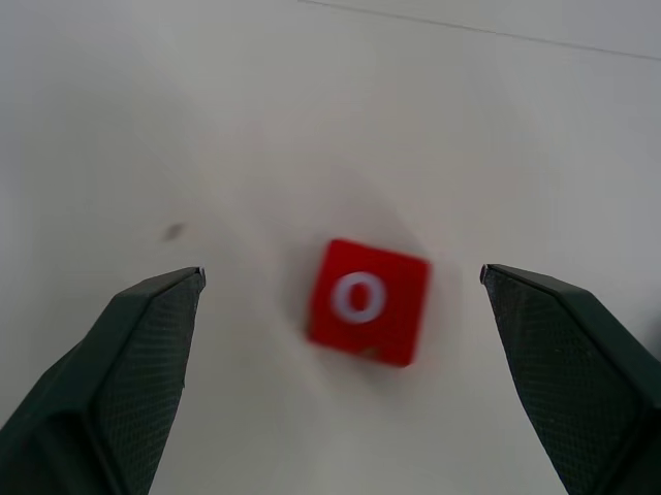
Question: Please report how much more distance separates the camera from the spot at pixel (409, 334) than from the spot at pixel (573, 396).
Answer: 53 millimeters

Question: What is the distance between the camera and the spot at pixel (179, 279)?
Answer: 90 millimeters

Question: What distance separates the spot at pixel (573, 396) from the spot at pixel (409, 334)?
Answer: 55 millimeters

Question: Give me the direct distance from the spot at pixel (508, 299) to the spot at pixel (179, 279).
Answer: 73 millimeters

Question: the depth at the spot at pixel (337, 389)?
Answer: 125 millimeters

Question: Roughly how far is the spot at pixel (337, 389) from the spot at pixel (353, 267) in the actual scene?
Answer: 38 millimeters

